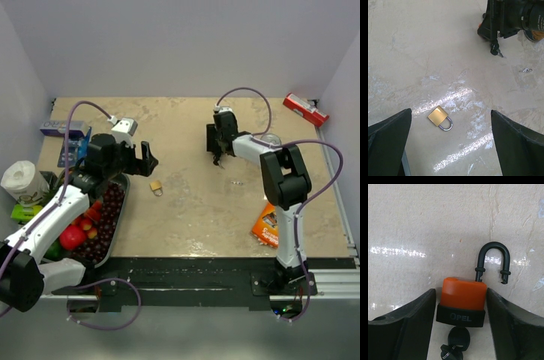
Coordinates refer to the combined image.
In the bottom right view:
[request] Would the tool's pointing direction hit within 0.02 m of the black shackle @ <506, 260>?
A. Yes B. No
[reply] B. No
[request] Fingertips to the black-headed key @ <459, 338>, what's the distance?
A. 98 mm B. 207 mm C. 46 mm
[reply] C. 46 mm
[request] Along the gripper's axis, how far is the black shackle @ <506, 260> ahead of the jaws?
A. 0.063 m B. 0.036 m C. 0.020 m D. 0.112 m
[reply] C. 0.020 m
